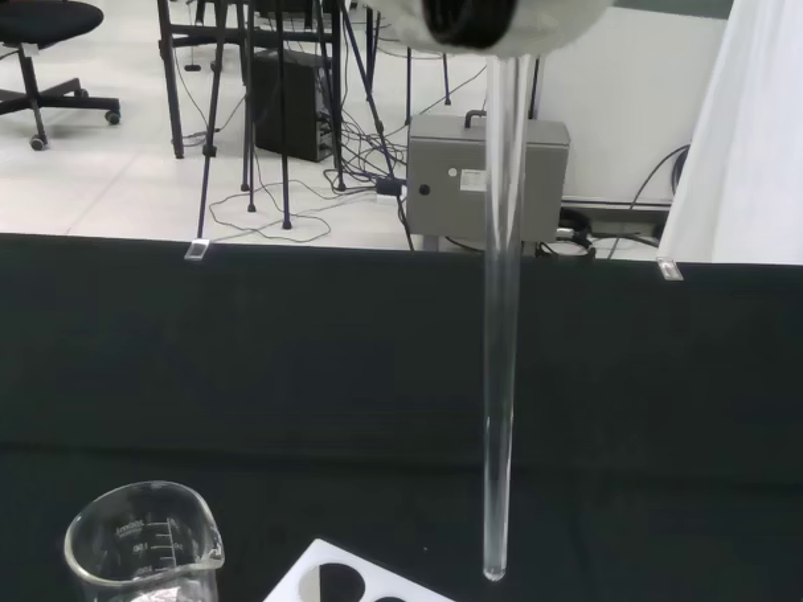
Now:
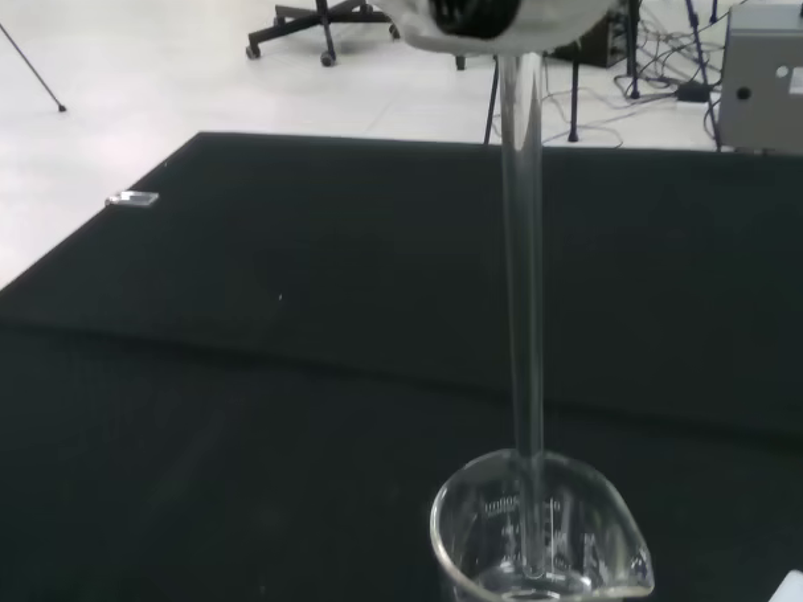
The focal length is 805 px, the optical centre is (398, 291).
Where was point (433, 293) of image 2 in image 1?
[109, 374]
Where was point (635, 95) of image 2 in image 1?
[342, 188]
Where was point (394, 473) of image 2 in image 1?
[62, 527]
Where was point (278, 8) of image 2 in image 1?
out of view
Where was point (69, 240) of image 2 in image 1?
out of view
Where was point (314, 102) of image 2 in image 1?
[22, 187]
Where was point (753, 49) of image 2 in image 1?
[429, 153]
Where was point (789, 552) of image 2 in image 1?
[360, 543]
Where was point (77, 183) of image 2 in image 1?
out of view
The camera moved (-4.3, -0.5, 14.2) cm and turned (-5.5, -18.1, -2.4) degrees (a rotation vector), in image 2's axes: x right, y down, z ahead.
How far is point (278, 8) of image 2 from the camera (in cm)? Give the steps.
Same point in image 1: out of view, so can't triangulate
Depth by eye: about 344.7 cm
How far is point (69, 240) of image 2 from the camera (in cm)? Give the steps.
Same point in image 1: out of view, so can't triangulate
Depth by eye: about 68.3 cm
